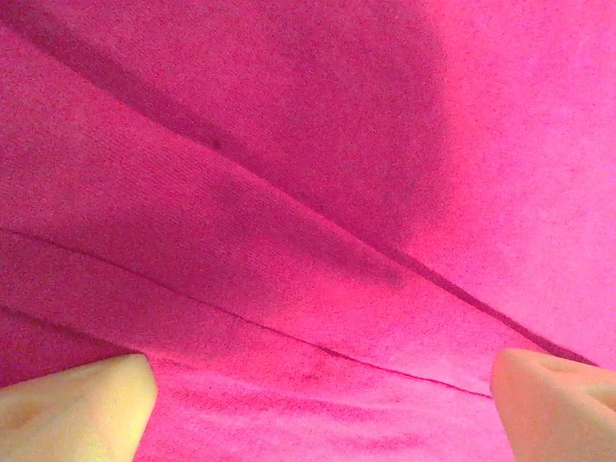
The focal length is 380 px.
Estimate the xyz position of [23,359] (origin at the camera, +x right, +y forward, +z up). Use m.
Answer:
(-0.061, 0.079, -0.027)

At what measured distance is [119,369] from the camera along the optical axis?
0.269 feet

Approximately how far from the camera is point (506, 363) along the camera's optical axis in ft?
0.281

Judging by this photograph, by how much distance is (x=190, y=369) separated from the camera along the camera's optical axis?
9.6 centimetres

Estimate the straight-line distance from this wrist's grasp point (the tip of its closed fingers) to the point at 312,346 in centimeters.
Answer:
1.3

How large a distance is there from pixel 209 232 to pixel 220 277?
0.012 meters

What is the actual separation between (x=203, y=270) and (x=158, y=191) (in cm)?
2.2

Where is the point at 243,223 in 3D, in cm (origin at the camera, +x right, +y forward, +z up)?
(-1.6, 8.7, 0.2)

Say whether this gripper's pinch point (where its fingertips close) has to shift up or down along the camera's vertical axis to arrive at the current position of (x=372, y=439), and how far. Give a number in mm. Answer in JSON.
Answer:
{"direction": "down", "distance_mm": 34}

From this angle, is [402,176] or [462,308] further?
[462,308]

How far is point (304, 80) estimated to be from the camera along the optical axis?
0.261ft

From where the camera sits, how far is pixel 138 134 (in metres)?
0.076

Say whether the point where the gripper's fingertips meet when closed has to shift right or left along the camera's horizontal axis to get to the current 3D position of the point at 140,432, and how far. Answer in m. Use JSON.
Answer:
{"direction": "left", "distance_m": 0.044}

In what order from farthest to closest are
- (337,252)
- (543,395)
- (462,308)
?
(462,308), (337,252), (543,395)

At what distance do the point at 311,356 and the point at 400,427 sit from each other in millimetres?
47

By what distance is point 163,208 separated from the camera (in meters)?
0.081

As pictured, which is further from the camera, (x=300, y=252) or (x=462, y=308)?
(x=462, y=308)

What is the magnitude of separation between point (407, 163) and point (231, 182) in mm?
43

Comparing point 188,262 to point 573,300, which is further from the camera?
point 573,300

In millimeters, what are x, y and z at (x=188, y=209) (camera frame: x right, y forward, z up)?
(-27, 83, 5)

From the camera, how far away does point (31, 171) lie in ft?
0.236

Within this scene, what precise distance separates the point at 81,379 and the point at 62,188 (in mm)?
39

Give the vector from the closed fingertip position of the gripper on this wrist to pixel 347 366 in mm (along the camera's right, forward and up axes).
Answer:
(9, 18, -6)

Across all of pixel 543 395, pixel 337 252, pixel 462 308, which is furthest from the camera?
pixel 462 308

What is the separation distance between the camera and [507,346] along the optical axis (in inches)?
4.80

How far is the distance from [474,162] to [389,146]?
2.7 centimetres

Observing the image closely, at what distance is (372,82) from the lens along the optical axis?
83 millimetres
